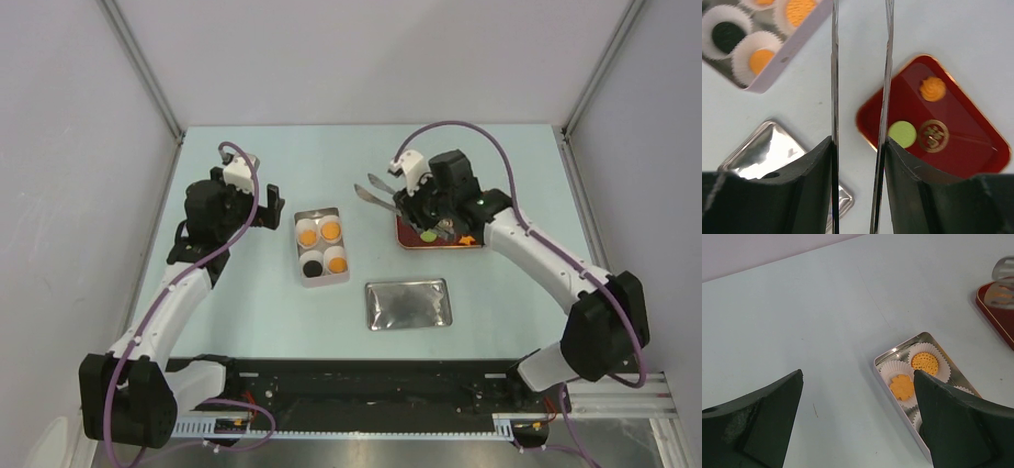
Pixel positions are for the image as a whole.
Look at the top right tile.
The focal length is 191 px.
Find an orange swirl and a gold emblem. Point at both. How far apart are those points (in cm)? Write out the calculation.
Orange swirl: at (932, 89), depth ≈ 30.3 cm
Gold emblem: at (934, 135), depth ≈ 31.9 cm
Offset across the image ≈ 7.6 cm
Depth offset = 31.9 - 30.3 = 1.6 cm
Straight-line distance = √(offset across the image² + depth offset²) = √(7.6² + 1.6²) = 7.8 cm
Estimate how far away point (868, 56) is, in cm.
30.9
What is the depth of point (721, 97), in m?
0.294
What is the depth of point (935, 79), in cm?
30.5
